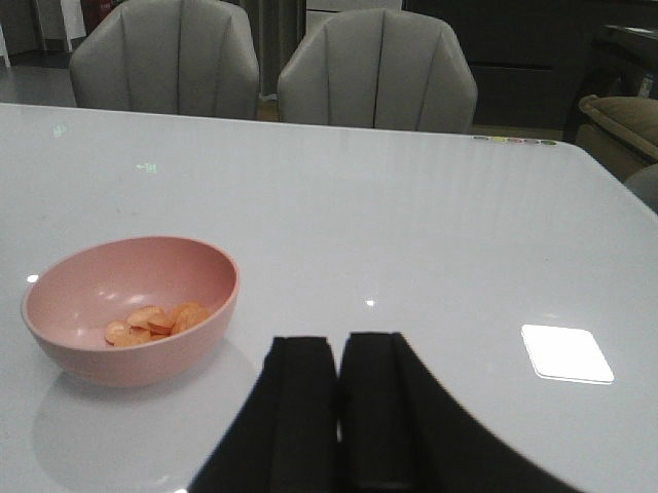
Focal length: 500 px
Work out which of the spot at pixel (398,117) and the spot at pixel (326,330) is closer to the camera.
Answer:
the spot at pixel (326,330)
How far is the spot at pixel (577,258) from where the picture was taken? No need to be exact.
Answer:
521 millimetres
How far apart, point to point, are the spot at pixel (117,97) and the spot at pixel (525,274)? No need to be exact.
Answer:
1185 millimetres
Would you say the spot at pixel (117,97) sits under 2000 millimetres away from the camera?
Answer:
yes
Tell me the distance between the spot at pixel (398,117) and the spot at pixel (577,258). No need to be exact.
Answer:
843 millimetres
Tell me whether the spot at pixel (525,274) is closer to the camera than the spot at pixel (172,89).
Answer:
yes
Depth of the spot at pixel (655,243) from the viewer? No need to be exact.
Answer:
558 millimetres
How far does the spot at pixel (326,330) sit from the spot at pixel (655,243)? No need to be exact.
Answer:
400 millimetres
